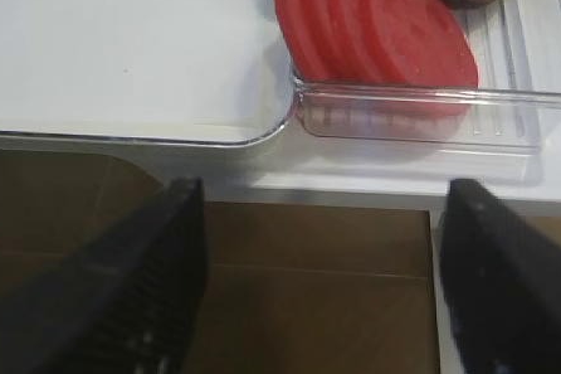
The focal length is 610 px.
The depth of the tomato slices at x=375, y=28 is 272 millimetres.
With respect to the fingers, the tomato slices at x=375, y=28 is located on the right.
